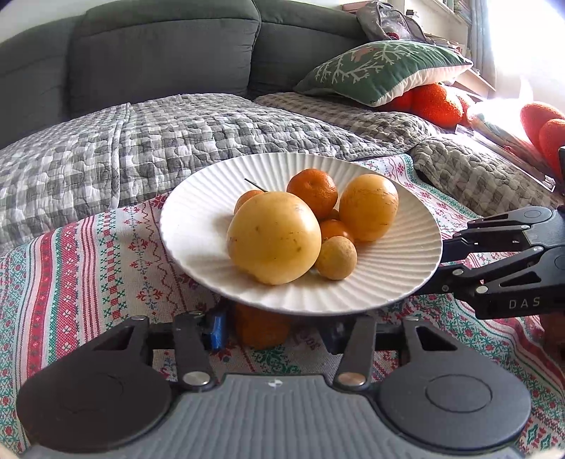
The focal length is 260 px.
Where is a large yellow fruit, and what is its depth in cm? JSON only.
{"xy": [273, 233], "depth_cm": 12.5}
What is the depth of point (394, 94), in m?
0.433
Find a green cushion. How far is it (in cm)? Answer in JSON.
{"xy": [375, 72], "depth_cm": 42.5}
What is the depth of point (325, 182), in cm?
18.3
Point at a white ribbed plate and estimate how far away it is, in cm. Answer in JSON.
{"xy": [395, 265], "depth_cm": 15.8}
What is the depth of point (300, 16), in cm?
67.5
